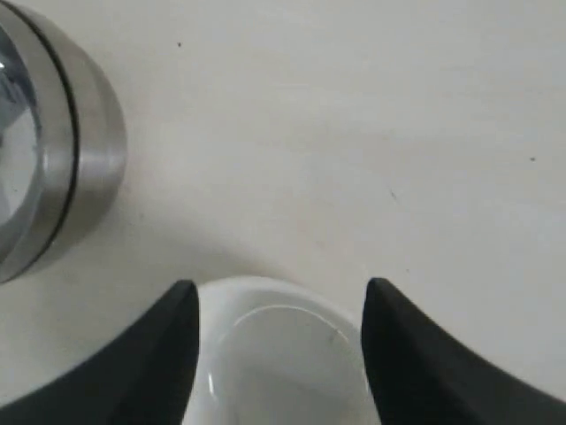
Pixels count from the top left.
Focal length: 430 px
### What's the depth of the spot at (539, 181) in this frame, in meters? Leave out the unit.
0.188

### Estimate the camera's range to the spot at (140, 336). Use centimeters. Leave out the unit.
8.6

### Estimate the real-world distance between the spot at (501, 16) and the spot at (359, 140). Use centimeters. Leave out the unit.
7.8

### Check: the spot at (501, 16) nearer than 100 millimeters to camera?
no

